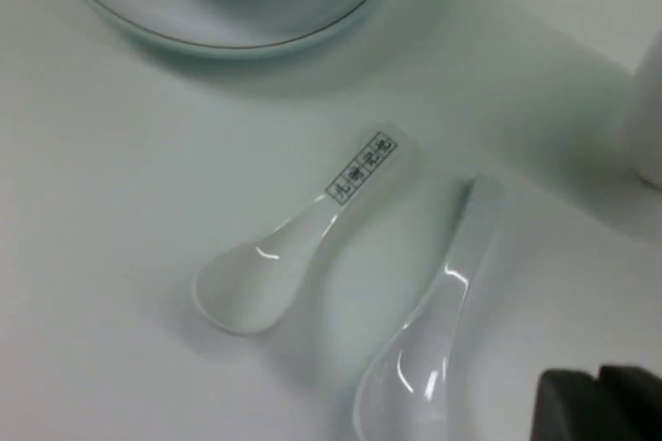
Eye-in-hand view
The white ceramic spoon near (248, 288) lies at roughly 0.320 meters from the camera.
